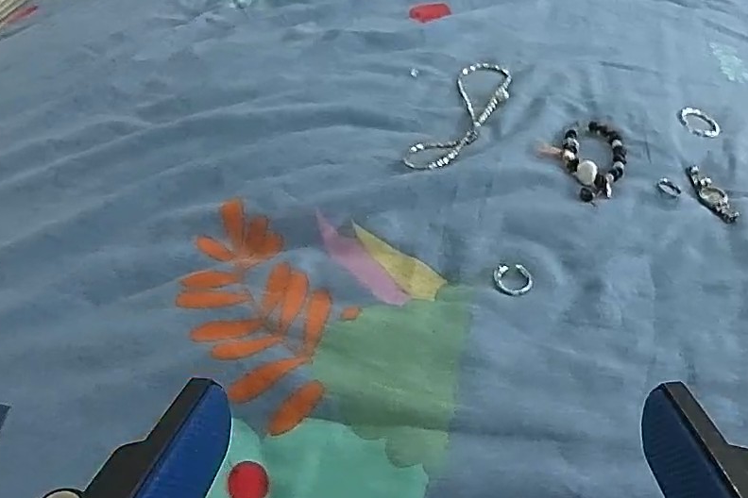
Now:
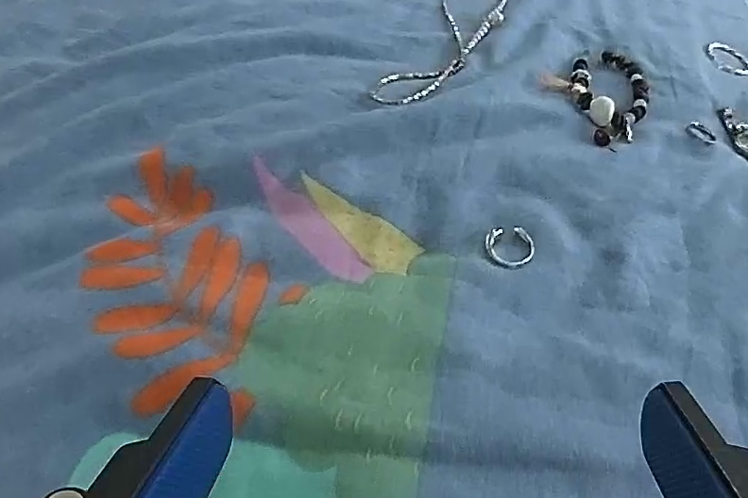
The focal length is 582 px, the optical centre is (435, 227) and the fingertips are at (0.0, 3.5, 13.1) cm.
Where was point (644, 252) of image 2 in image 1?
[618, 284]
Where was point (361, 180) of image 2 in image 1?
[399, 229]
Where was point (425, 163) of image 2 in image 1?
[447, 216]
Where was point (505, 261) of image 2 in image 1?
[509, 290]
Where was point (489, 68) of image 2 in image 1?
[497, 139]
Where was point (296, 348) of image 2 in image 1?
[354, 352]
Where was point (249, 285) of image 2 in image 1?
[316, 306]
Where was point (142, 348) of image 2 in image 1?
[234, 352]
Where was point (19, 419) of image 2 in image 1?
[130, 408]
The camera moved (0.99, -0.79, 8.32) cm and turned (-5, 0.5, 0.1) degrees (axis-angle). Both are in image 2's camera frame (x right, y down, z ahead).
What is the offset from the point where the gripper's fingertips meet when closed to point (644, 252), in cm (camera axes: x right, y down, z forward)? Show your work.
Same point in image 1: (618, 284)
Lens distortion: small
Without the rotation = (618, 284) rotated by (5, -0.5, -0.1) degrees = (612, 233)
Disparity in x = 612 - 644 = -32 px
Pixels from centre = 612 - 435 = 177 px
Depth = (focal length * move right - pixels from centre * move ahead) / disparity = (582 * 0.99 - 177 * 8.32) / (-32) = (576.18 - 1472.64) / (-32) = -896.46 / (-32) = 28.0 cm
Right of the camera ~ 10.5 cm
Down from the camera ~ 1.2 cm
From the fingertips = (right, down, depth) - fingertips = (10.5, 1.2, 28.0) - (0.0, 3.5, 13.1) = (10.5, -2.3, 14.9) cm
Is that point where the fingertips would close? no
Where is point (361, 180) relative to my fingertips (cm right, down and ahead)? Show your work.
Same point in image 1: (399, 229)
Lens distortion: small
Without the rotation = (399, 229) rotated by (5, -0.5, -0.1) degrees = (394, 178)
Disparity in x = 394 - 361 = 33 px
Pixels from centre = 394 - 435 = -41 px
Depth = (focal length * move right - pixels from centre * move ahead) / disparity = (582 * 0.99 - (-41) * 8.32) / 33 = (576.18 - (-341.12)) / 33 = 917.3 / 33 = 27.8 cm
Right of the camera = (x - centre x) * depth / focal length = (361 - 435) * 27.8 / 582 = -3.5 cm
Down from the camera = (y - centre y) * depth / focal length = (180 - 227) * 27.8 / 582 = -2.2 cm
From the fingertips = (right, down, depth) - fingertips = (-3.5, -2.2, 27.8) - (0.0, 3.5, 13.1) = (-3.5, -5.7, 14.7) cm
Is that point where the fingertips would close? no
